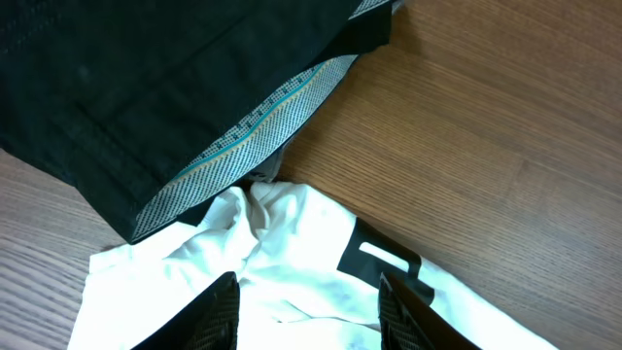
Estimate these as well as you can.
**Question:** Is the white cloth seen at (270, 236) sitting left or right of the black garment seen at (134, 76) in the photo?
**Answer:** Right.

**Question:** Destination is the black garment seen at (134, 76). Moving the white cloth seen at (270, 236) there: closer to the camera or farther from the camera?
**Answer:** Closer.

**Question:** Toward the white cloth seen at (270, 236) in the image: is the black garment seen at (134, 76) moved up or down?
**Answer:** Down.

